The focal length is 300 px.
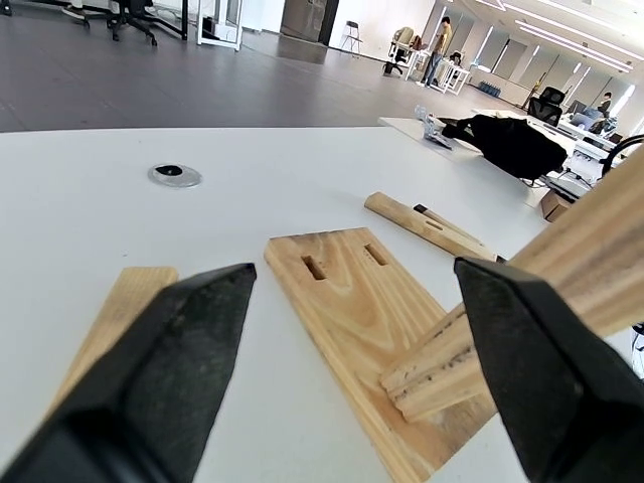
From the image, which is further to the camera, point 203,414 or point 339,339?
point 339,339

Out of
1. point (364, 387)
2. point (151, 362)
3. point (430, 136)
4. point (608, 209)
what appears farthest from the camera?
point (430, 136)

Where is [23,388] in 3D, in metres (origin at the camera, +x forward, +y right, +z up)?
(0.173, -0.182, -0.077)

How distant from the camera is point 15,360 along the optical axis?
7.12 inches

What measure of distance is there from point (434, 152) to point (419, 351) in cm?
81.9

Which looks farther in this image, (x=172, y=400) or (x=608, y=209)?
(x=608, y=209)

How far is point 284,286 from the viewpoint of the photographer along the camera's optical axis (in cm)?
27.9

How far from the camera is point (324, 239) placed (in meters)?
0.33

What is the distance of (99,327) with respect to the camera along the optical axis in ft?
0.64

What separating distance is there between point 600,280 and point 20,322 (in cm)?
32.0

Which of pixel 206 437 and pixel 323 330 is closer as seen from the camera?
pixel 206 437

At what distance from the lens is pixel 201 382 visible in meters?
0.07

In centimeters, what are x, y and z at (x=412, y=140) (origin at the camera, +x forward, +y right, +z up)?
(89.9, 21.8, 34.4)

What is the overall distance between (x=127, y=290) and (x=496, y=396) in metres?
0.24

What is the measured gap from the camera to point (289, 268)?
279 mm

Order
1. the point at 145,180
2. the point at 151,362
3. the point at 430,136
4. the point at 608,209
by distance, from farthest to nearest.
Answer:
the point at 430,136, the point at 145,180, the point at 608,209, the point at 151,362

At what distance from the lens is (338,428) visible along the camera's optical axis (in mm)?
213

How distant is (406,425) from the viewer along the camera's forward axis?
0.20m

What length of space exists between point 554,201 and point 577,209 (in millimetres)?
757

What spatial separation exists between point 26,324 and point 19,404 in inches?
2.14

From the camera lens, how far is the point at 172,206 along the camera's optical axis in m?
0.33

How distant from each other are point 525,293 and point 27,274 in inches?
12.28

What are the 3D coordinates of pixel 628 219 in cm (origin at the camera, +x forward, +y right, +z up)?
(10.6, 10.2, 1.3)
